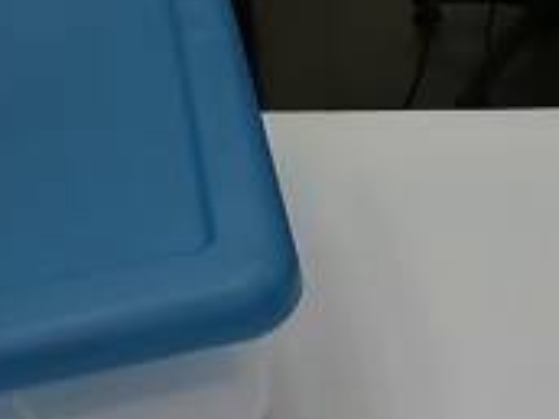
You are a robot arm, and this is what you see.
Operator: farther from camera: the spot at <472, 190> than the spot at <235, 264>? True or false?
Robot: true
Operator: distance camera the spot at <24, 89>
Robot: approx. 435 millimetres
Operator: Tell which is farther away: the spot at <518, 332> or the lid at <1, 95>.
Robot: the spot at <518, 332>
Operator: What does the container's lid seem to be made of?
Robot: Plastic
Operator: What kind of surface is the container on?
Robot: A smooth white tabletop
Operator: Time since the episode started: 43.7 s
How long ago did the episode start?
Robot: The episode started 43.7 seconds ago.
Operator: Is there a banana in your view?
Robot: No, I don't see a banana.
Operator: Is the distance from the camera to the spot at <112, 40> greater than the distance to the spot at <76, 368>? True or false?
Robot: true
